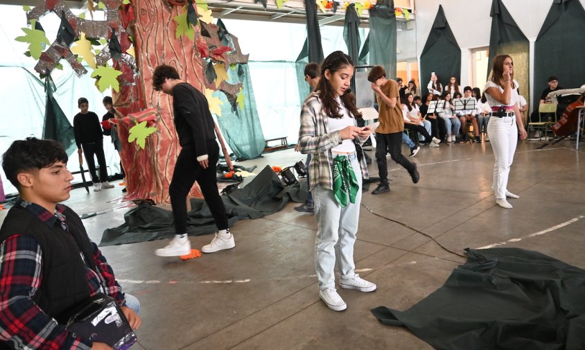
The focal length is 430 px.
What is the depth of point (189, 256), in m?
4.191
